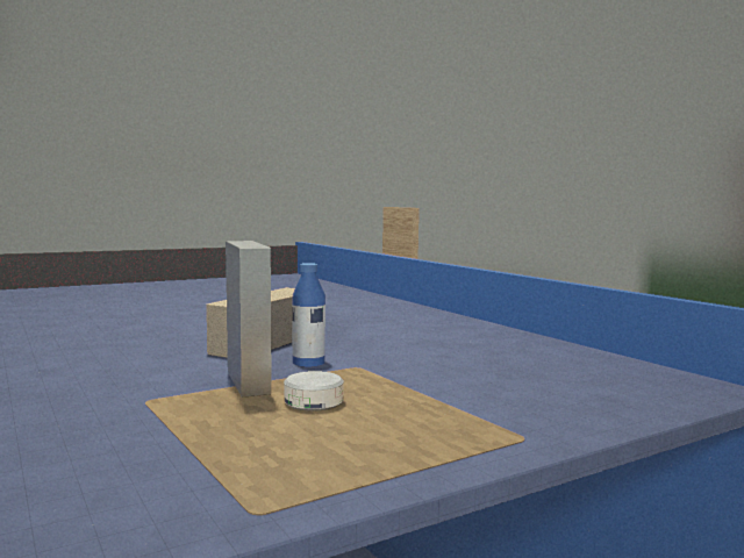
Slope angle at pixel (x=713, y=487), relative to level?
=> 90°
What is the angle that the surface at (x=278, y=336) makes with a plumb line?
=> 0°
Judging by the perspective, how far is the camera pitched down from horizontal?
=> 7°
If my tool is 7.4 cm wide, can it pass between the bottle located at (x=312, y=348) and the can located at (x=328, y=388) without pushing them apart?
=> yes
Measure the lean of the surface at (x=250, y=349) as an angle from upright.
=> 0°
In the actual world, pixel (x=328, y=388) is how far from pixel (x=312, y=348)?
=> 24.3 cm
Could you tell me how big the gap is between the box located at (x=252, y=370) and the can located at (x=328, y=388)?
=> 3.2 cm
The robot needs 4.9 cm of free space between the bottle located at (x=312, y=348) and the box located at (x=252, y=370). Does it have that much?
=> yes
